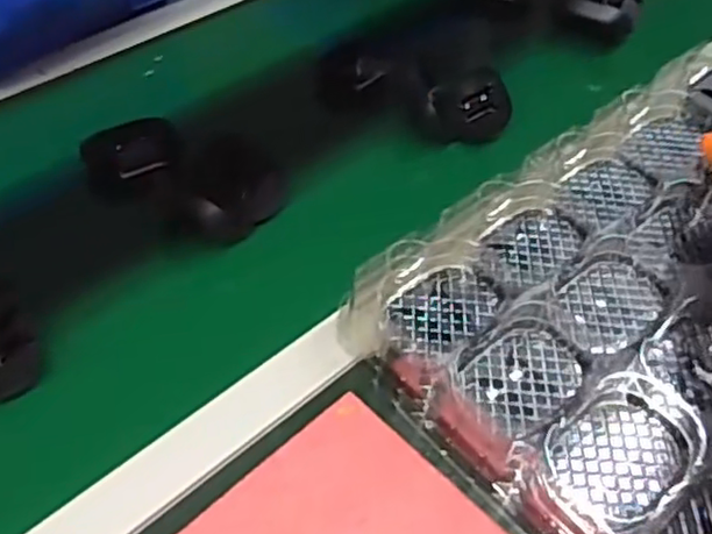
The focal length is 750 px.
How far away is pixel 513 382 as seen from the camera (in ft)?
1.626

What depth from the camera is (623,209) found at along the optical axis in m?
0.604

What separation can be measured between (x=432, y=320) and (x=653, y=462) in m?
0.160

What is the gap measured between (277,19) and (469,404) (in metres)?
0.567

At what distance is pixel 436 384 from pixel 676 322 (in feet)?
0.603

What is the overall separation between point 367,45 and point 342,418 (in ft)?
1.552

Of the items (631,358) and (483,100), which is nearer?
(631,358)

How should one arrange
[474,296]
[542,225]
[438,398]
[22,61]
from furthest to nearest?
[22,61] → [542,225] → [474,296] → [438,398]

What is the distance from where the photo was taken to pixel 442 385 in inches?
18.88

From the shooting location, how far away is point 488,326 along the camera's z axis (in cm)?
52.2

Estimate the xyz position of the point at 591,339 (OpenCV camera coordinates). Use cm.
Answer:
(16.1, 4.8, 52.3)

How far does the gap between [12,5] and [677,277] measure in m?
0.625

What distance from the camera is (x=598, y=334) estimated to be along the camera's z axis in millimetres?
526

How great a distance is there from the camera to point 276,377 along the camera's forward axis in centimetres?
53.5

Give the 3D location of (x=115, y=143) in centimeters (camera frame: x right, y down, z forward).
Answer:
(-21.4, -11.1, 65.6)

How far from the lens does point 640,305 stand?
542mm

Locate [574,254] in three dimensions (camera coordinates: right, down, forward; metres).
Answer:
(0.163, -0.011, 0.569)

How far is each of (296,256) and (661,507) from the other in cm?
37.3

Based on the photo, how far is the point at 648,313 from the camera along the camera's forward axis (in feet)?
1.760

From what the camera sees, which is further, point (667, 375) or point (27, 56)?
point (27, 56)

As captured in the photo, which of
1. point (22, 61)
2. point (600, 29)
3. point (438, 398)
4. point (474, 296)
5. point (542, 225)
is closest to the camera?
point (438, 398)

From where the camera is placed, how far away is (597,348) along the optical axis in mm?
520
